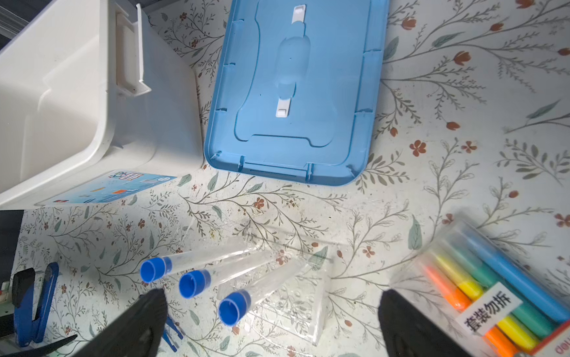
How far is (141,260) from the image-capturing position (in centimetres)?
38.2

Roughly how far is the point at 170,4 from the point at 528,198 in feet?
2.111

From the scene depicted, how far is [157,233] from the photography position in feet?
1.237

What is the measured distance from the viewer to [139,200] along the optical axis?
404 mm

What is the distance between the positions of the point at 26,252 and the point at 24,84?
0.413 m

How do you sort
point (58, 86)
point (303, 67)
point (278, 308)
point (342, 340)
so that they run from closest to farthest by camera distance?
point (342, 340), point (278, 308), point (303, 67), point (58, 86)

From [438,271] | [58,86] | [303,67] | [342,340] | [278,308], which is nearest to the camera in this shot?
[438,271]

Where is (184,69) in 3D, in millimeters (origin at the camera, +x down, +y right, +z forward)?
(-174, -172, 365)

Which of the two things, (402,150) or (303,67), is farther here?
(303,67)

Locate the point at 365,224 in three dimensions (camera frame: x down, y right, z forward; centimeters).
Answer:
(5.1, 9.4, 26.7)

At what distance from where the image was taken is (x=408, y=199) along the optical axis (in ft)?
0.840

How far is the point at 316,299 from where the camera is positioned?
0.271 metres

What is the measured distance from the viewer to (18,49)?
301 mm

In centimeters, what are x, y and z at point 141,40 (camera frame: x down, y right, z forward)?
(-13.8, -15.3, 22.5)

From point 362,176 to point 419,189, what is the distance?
6.1 centimetres

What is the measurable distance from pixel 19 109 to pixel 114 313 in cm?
37.8

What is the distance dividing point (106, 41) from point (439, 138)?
1.198ft

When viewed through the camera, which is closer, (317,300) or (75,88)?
(317,300)

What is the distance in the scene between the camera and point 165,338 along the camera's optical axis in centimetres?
33.7

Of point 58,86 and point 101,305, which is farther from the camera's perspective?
point 101,305

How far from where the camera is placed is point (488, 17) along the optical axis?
0.834ft

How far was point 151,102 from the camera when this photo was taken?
262mm

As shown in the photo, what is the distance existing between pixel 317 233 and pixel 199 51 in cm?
37.1
